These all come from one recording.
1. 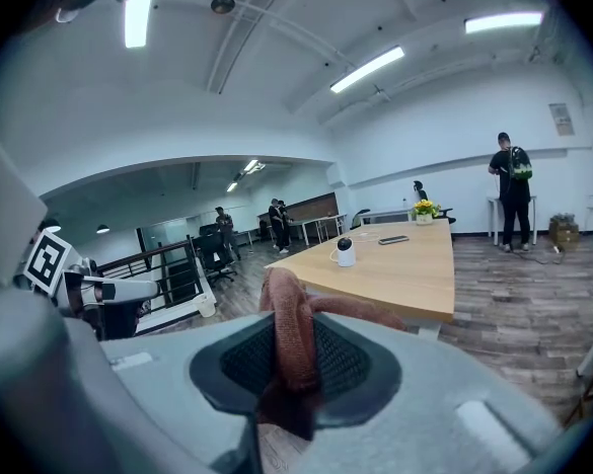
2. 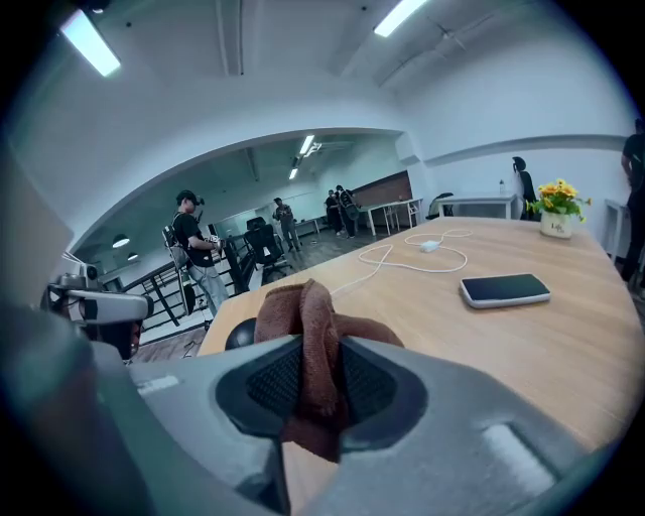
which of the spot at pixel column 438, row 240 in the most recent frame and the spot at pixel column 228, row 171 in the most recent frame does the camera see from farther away The spot at pixel column 228, row 171 in the most recent frame is the farther one.
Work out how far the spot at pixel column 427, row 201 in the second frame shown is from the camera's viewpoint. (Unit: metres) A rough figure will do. I'd say 2.6 metres.
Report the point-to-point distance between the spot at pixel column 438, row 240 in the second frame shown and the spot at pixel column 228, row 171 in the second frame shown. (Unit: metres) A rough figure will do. Estimated: 6.3 metres.
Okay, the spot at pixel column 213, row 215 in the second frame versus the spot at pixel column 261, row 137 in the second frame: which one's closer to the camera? That's the spot at pixel column 261, row 137 in the second frame.
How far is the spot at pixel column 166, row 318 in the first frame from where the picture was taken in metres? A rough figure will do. I'd say 1.5 metres.
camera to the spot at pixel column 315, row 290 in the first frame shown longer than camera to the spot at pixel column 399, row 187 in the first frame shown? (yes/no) No
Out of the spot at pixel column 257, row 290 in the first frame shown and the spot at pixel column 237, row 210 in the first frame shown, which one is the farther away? the spot at pixel column 237, row 210 in the first frame shown
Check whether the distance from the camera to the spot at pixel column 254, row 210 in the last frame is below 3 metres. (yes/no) No
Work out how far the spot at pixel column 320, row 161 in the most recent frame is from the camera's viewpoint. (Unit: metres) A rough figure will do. Its depth is about 5.2 metres.
